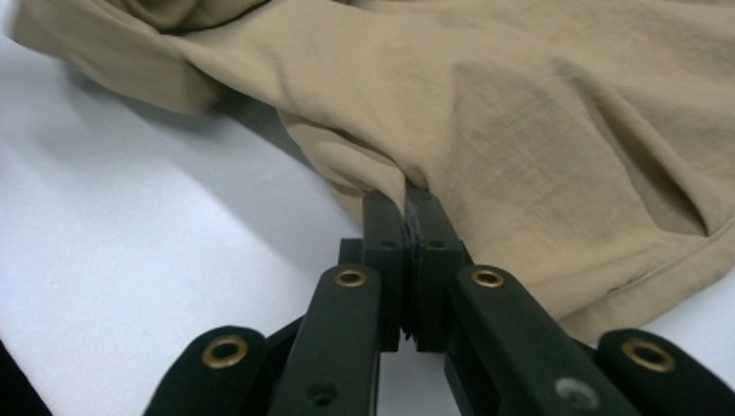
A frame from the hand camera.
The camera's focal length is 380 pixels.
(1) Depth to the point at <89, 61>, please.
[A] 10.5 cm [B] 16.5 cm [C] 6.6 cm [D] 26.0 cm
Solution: [B]
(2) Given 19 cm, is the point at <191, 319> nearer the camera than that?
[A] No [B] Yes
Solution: [B]
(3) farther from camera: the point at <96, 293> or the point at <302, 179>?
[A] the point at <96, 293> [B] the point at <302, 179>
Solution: [B]
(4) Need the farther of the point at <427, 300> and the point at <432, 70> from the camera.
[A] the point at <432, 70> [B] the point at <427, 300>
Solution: [A]
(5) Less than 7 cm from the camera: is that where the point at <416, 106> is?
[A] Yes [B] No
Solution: [B]
